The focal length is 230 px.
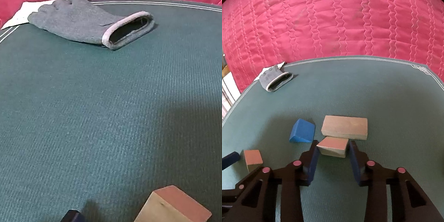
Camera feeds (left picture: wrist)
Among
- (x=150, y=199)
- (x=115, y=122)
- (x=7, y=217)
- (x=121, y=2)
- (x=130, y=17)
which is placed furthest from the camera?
(x=121, y=2)

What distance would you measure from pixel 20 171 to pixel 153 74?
0.14m

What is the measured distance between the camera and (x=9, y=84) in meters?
0.23

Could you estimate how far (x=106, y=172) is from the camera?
14.2 centimetres

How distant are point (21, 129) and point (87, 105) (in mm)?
58

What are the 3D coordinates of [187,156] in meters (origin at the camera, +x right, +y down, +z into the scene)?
(0.050, 0.030, 0.144)

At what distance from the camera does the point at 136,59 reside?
237 mm

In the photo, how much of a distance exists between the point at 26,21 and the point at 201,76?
30.8 centimetres

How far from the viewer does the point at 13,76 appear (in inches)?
9.54

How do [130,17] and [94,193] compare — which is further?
[130,17]

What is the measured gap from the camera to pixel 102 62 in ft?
0.78

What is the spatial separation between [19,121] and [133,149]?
0.335 ft

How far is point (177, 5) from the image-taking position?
37.2 centimetres

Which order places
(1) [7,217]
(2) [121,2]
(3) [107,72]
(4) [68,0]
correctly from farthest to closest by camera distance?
1. (2) [121,2]
2. (4) [68,0]
3. (3) [107,72]
4. (1) [7,217]

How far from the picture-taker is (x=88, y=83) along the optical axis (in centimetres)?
21.4

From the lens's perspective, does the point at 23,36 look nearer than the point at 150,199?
No

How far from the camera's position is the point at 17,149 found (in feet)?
0.54

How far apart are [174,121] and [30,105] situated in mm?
124

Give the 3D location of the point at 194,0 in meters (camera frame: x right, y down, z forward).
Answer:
(0.147, -0.223, 0.398)

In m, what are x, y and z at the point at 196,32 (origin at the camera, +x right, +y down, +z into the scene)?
(0.108, -0.108, 0.284)

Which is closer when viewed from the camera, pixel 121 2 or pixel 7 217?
pixel 7 217

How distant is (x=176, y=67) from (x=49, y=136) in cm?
13.6

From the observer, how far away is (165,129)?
163 millimetres
